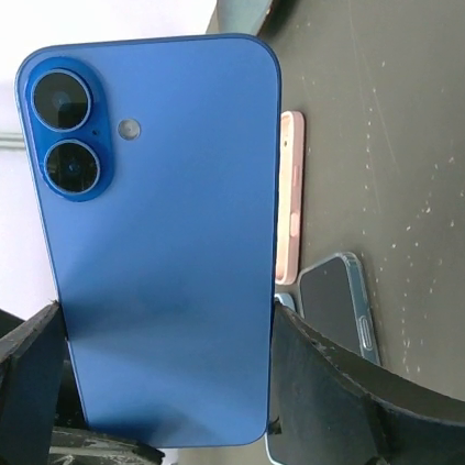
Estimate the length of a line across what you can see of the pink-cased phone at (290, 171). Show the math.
Physical size ≈ 14.7 cm
Endpoints: (287, 284), (292, 111)
Size in the image = √((292 - 287)² + (284 - 111)²) = 173 px
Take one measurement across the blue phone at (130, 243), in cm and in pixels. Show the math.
Physical size ≈ 6.5 cm
Endpoints: (49, 247), (275, 238)
Size in the image = √((275 - 49)² + (247 - 238)²) = 226 px
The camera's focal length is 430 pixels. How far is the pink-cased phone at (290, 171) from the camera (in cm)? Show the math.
Depth = focal length × physical size / size in the image = 430 × 14.7 / 173 = 36.5 cm
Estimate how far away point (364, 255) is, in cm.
28.6
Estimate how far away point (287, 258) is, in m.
0.37
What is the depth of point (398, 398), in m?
0.07
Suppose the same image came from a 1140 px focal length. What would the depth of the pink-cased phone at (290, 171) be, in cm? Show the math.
Depth = focal length × physical size / size in the image = 1140 × 14.7 / 173 = 96.9 cm
